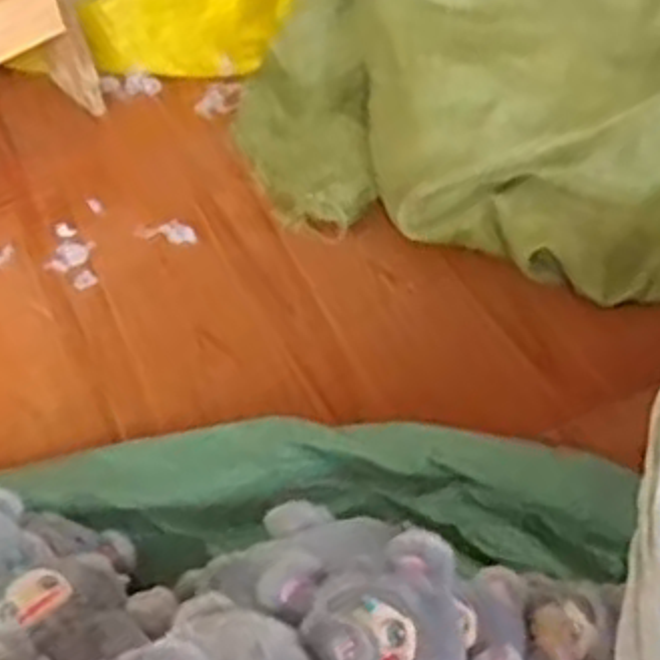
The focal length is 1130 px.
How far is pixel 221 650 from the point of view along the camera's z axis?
0.676 metres

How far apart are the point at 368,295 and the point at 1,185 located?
1.579 feet

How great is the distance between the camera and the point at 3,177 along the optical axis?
1.399 metres

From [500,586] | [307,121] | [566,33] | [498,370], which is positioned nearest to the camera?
[500,586]

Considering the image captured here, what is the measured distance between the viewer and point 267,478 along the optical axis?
37.90 inches

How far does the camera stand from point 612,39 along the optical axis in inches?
50.09

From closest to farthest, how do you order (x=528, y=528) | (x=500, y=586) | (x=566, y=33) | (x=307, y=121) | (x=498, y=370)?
(x=500, y=586)
(x=528, y=528)
(x=498, y=370)
(x=566, y=33)
(x=307, y=121)

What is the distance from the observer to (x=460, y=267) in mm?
1179

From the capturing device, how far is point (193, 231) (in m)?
1.295

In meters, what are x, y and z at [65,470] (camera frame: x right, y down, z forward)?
(-0.226, 0.123, 0.988)

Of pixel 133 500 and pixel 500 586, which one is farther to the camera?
pixel 133 500

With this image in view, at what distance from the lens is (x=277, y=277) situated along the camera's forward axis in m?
1.243

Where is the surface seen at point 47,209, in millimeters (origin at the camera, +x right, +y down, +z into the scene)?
(-319, -132, 1351)

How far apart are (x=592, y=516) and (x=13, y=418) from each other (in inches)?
22.40

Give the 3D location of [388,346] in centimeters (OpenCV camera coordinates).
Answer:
(6.1, 1.8, 116.0)

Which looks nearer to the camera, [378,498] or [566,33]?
[378,498]

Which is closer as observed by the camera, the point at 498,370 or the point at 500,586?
the point at 500,586

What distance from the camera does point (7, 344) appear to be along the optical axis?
120.0 centimetres

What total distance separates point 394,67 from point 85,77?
1.319ft

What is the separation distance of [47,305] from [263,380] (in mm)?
262

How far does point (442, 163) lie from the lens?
1.170 metres

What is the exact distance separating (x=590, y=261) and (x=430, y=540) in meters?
0.488

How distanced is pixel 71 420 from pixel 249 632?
48.8 cm
